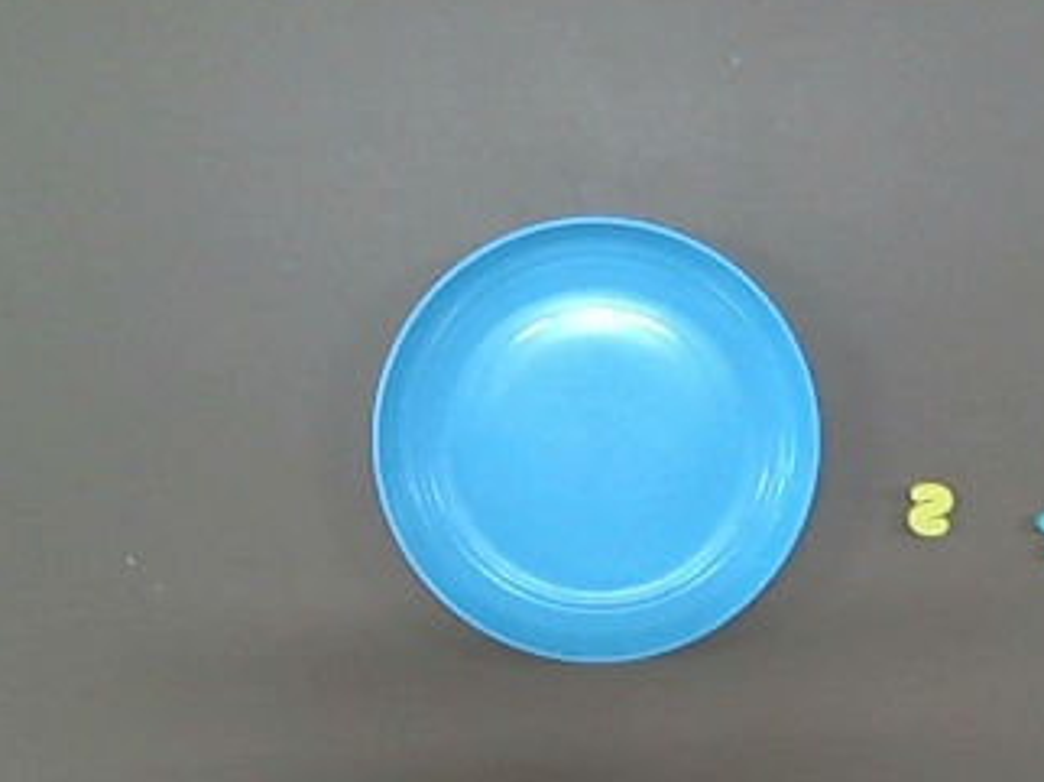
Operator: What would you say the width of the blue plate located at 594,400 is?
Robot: 19.6 cm.
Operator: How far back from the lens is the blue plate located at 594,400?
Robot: 57.2 cm.
